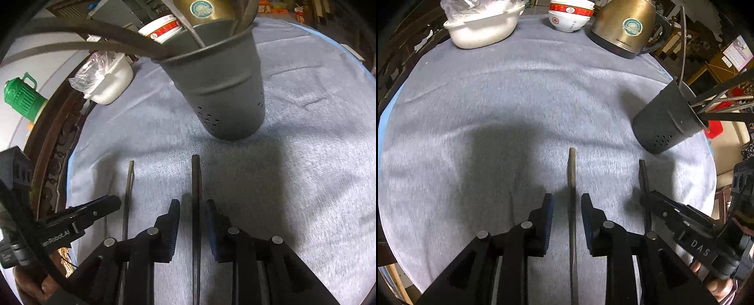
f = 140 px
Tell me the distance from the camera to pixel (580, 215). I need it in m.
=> about 0.141m
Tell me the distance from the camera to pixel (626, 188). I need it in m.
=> about 0.164m
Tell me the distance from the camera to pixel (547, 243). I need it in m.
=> about 0.074m
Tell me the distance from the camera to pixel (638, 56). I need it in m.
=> about 0.335m
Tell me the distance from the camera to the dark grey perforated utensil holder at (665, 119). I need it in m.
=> about 0.140m
